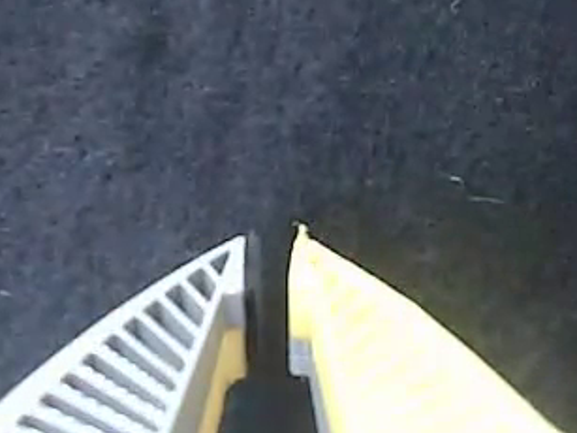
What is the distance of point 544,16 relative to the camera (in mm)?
136

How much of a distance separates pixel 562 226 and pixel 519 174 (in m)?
0.011

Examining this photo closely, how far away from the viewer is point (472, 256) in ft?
0.448

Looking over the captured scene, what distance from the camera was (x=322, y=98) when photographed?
0.138 meters

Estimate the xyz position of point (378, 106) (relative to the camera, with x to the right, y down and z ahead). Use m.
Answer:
(0.015, -0.018, 0.137)

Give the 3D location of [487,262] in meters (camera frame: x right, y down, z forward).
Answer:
(0.032, 0.007, 0.136)

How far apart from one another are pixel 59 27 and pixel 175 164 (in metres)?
0.030

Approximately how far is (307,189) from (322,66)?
0.79 inches

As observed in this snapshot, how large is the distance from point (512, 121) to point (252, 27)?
0.045 meters

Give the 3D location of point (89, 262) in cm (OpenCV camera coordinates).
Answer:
(-3.2, 0.7, 14.0)

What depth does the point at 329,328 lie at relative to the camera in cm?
10.6

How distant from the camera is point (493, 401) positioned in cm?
9.2

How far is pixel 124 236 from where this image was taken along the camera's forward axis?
0.140 metres

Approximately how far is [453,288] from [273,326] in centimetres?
2.9

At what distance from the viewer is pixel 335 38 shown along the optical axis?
5.41 inches

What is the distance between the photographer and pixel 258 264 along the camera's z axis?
0.454 feet

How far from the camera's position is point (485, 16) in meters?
0.136
